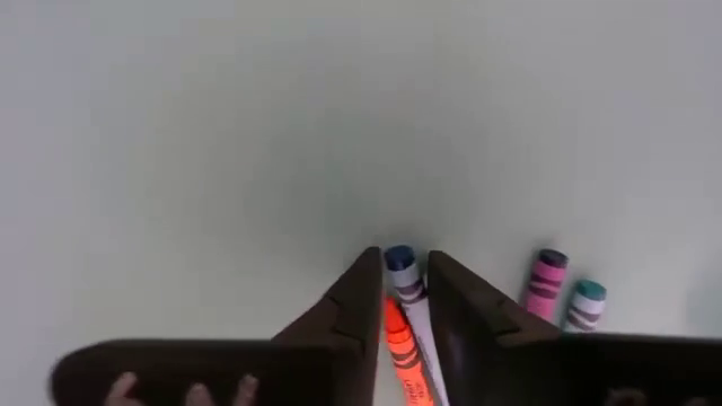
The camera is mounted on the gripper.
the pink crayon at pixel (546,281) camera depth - 121mm
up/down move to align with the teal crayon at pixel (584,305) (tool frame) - 22mm down
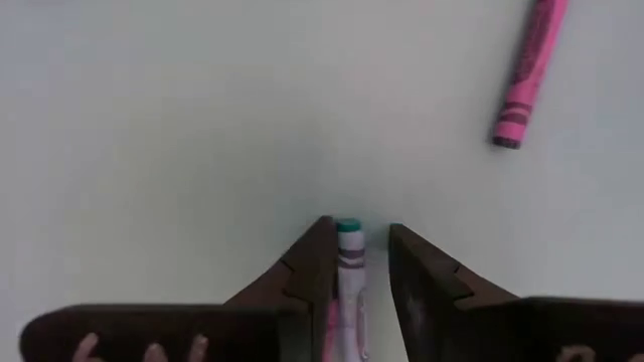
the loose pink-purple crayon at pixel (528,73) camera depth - 98mm
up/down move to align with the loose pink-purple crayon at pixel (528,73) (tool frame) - 52mm up
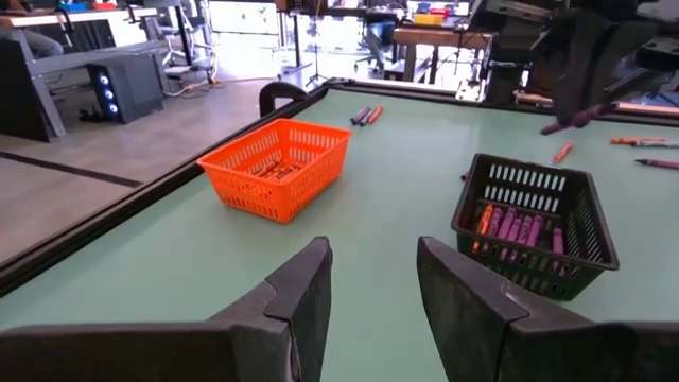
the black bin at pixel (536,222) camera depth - 365mm
